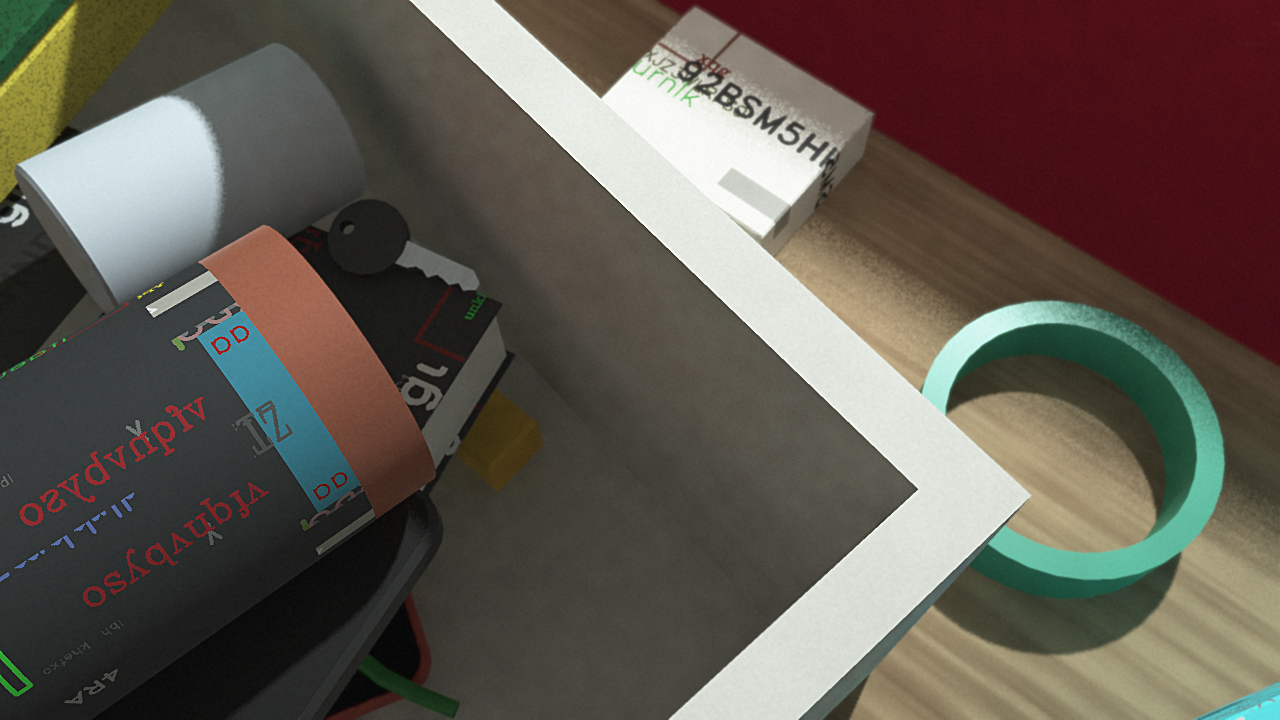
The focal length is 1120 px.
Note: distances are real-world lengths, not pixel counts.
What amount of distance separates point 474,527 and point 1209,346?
0.838 feet

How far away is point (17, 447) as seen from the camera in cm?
19.1

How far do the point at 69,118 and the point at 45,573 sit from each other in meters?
0.174

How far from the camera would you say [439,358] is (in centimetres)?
28.7

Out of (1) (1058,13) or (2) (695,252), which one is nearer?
(2) (695,252)

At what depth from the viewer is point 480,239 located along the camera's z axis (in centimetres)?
32.3

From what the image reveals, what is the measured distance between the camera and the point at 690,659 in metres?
0.339

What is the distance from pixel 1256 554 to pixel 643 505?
7.60 inches

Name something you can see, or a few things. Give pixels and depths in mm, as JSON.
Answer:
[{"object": "box", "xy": [742, 125], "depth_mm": 394}]

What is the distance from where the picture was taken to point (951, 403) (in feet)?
1.231

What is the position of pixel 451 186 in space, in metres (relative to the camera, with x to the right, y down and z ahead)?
(-0.052, -0.048, 0.310)

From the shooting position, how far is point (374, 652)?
1.098ft

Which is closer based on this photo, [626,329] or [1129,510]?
[626,329]

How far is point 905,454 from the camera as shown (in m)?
0.189

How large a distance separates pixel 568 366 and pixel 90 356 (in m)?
0.156

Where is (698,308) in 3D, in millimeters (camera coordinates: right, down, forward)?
(11, -10, 215)

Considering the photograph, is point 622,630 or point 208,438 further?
point 622,630

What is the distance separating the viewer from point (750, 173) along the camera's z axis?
385mm
